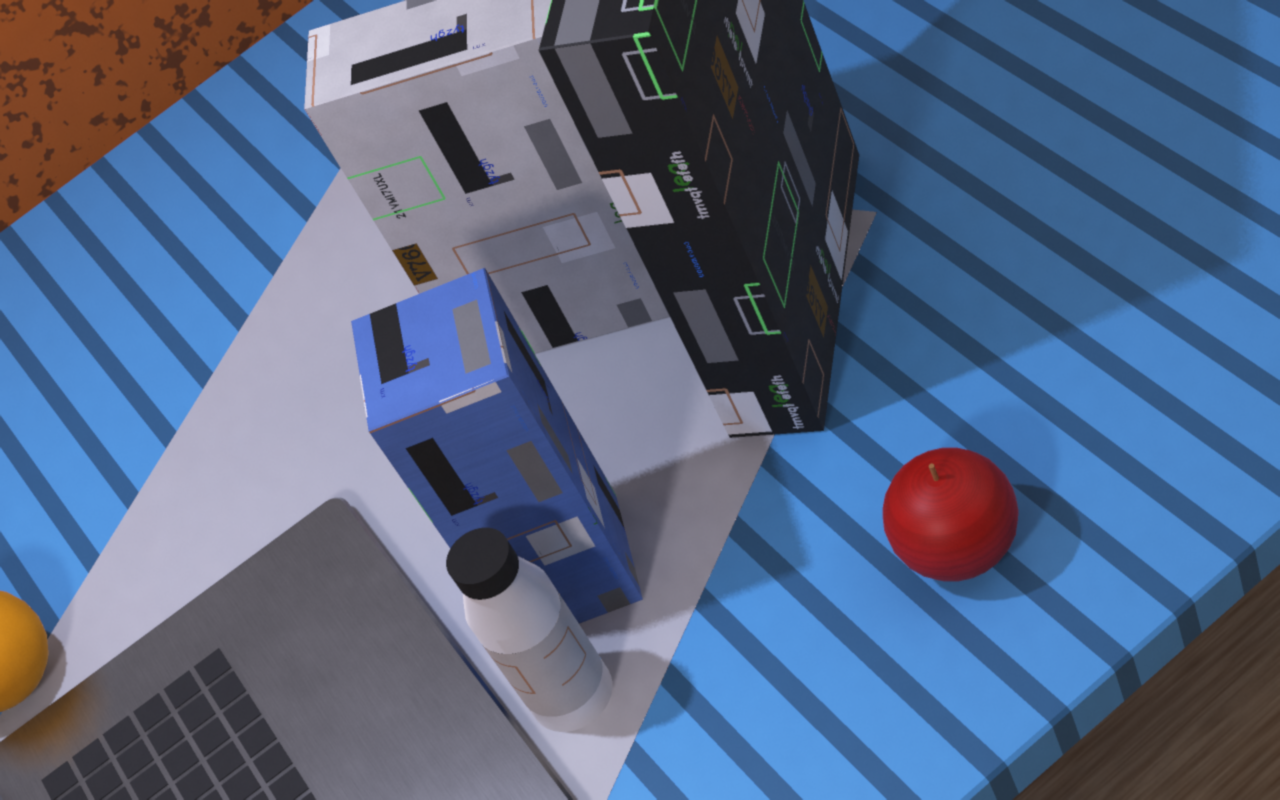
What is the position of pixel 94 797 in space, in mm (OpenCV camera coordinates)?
(-274, 200, 1102)

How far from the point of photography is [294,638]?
1.12 meters

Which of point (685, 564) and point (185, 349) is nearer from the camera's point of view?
point (685, 564)

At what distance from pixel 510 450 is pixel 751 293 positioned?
14.0 cm

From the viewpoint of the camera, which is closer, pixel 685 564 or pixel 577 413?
pixel 685 564

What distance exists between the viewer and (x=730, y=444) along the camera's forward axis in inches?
44.27

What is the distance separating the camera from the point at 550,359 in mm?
1203

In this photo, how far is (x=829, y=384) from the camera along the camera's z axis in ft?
3.69

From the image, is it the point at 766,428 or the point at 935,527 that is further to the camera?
the point at 766,428

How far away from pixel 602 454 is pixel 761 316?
0.15 meters

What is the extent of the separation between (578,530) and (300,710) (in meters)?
0.18

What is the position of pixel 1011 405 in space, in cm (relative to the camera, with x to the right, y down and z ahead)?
(18.3, 0.3, 108.2)

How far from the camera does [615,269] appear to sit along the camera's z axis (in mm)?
1162

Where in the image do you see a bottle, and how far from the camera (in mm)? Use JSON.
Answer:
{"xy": [529, 631], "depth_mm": 986}

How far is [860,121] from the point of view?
48.76 inches

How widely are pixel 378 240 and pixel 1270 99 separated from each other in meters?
0.52

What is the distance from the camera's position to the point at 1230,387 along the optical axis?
1046 millimetres

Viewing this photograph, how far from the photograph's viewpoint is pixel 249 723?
3.607 ft
